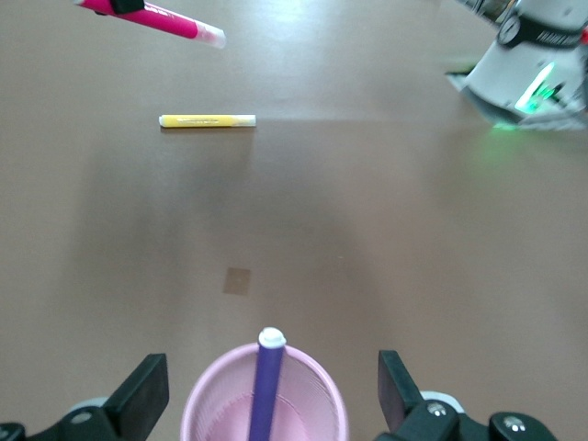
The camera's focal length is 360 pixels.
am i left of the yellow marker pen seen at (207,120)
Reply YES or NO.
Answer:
NO
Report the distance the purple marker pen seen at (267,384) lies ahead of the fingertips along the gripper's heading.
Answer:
1.3 centimetres
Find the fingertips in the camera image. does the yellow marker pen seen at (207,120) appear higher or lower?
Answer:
higher
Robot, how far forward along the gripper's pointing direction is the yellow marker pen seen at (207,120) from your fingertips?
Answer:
35.7 centimetres
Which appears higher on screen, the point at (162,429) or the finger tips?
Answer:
the finger tips
